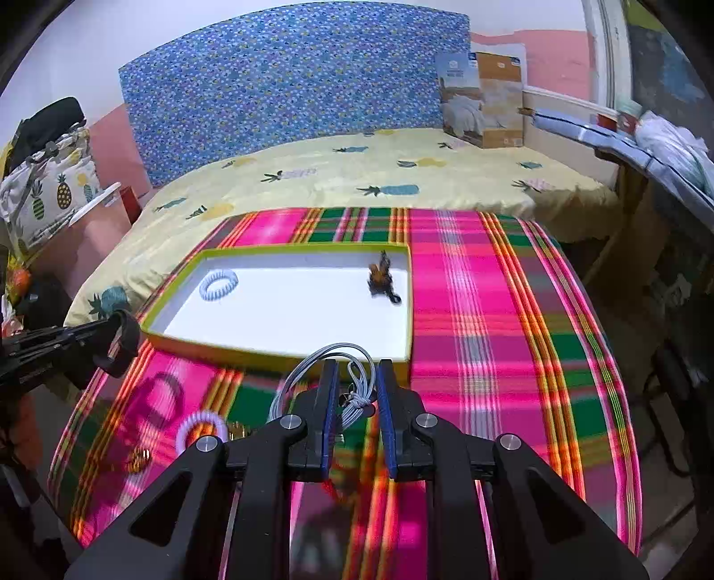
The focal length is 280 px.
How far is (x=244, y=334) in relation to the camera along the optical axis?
0.839 feet

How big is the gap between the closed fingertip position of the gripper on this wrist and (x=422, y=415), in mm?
55

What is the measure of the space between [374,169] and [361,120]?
25.99 inches

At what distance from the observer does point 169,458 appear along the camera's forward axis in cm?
16.0

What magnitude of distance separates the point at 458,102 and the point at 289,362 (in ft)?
4.934

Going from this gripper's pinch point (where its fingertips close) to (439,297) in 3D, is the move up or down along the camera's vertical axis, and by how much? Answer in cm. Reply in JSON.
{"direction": "up", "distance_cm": 3.8}

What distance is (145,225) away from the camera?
750 millimetres

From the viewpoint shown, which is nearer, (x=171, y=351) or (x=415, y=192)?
(x=171, y=351)

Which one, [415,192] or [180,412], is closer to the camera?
[180,412]

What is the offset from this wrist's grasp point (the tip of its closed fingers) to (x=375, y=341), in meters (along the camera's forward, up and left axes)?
(0.109, -0.001, -0.016)

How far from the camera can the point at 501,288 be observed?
271mm

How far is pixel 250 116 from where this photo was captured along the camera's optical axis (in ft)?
3.581

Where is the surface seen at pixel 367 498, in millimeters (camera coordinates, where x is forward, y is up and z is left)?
(143, -128, -8)

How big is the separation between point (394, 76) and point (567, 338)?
59.61 inches

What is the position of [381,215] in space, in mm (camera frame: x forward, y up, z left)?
(412, 131, -40)

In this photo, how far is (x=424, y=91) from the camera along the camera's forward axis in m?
1.179

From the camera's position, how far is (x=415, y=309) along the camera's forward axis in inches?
10.33

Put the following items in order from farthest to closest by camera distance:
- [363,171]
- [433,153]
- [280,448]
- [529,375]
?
[433,153] → [363,171] → [529,375] → [280,448]

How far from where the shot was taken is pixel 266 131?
3.837 feet

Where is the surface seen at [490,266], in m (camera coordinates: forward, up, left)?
(0.299, 0.039, -0.161)

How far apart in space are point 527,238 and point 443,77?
1.350 m

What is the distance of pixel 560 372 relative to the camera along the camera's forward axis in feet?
0.615

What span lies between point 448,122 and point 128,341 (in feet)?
5.488

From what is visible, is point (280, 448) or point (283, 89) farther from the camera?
point (283, 89)

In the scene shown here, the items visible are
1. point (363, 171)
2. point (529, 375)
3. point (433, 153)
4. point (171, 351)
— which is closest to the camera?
point (529, 375)

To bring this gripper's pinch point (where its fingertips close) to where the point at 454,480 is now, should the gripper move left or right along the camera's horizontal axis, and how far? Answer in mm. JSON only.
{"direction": "right", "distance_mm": 22}

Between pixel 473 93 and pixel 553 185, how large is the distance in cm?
64.1
